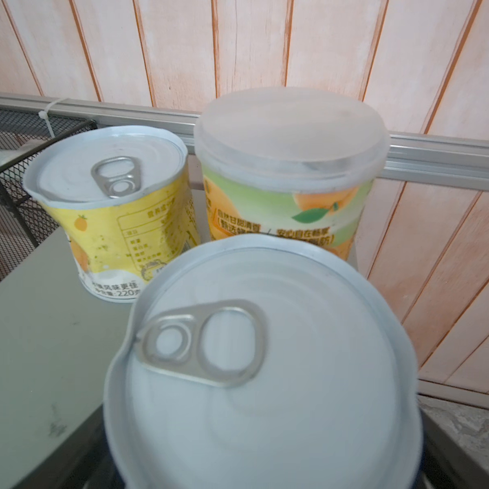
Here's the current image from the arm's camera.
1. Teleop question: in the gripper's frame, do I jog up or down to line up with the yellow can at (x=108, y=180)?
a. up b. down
a
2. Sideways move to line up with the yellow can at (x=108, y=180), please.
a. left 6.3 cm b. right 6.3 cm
a
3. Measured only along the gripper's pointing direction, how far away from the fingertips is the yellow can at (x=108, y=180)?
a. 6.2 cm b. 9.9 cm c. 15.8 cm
a
